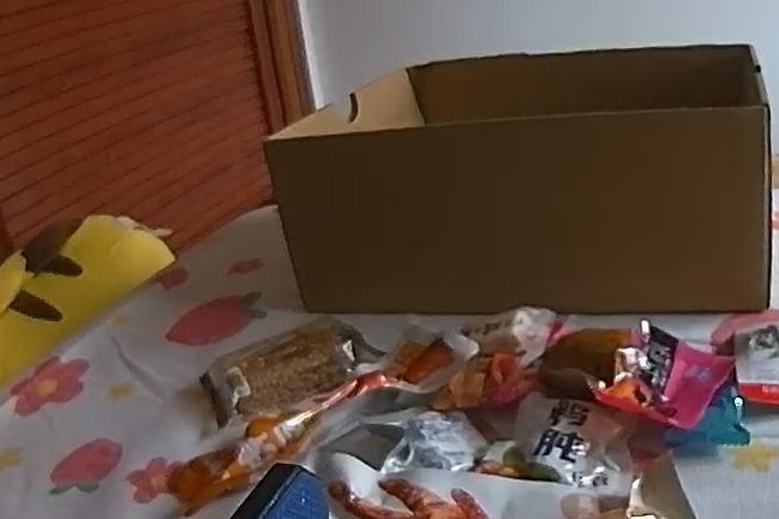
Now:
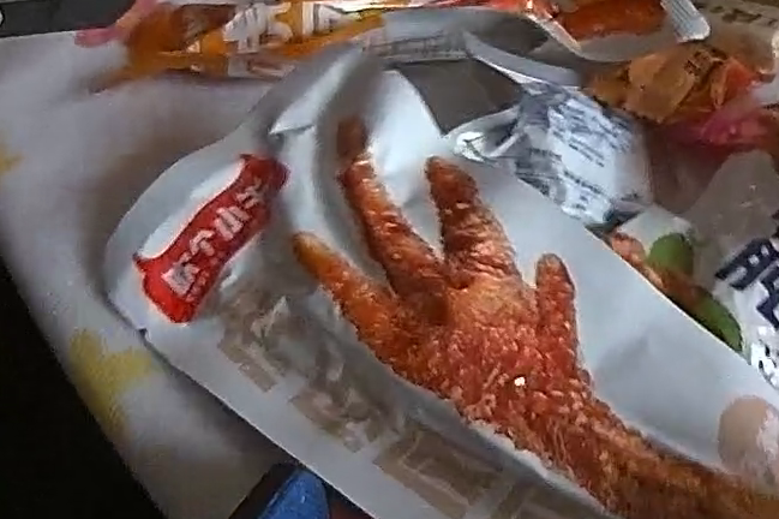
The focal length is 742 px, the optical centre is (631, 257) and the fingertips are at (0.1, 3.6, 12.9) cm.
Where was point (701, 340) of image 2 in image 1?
[537, 486]
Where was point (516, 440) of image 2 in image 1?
out of view
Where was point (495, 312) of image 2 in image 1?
out of view
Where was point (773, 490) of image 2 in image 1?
[595, 517]
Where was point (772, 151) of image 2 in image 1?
[538, 388]
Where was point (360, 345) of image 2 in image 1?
out of view
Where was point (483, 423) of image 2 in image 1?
out of view
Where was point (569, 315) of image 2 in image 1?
[476, 506]
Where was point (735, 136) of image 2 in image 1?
[517, 391]
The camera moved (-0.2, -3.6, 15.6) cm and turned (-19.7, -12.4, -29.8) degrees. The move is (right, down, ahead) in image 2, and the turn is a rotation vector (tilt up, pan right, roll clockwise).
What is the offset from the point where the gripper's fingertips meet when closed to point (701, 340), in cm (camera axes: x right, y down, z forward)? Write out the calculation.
In image 1: (537, 486)
Lens distortion: small
Corrected for the turn = (537, 486) rotated by (19.7, 12.4, 29.8) degrees = (661, 200)
Parallax in y = 200 - 340 = -140 px
Pixels from centre = 200 - 257 = -57 px
Depth = (focal length · move down - pixels from centre · move ahead) / parallax = (742 · (-3.6) - (-57) · 15.6) / (-140) = (-2671.2 - (-889.2)) / (-140) = -1782 / (-140) = 12.7 cm
Right of the camera = (x - centre x) · depth / focal length = (701 - 631) · 12.7 / 742 = 1.2 cm
Down from the camera = (y - centre y) · depth / focal length = (340 - 257) · 12.7 / 742 = 1.4 cm
Offset = (right, down, depth) - fingertips = (1.2, 1.4, 12.7) - (0.1, 3.6, 12.9) = (1.1, -2.2, -0.2) cm
Between the fingers? no
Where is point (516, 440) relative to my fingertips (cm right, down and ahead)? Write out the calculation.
In image 1: out of view, so can't triangulate
Depth by eye ≈ 11.3 cm
Right of the camera = (x - centre x) · depth / focal length = (516 - 631) · 11.3 / 742 = -1.8 cm
Down from the camera = (y - centre y) · depth / focal length = (440 - 257) · 11.3 / 742 = 2.8 cm
Offset = (right, down, depth) - fingertips = (-1.8, 2.8, 11.3) - (0.1, 3.6, 12.9) = (-1.9, -0.8, -1.6) cm
Between the fingers? maybe
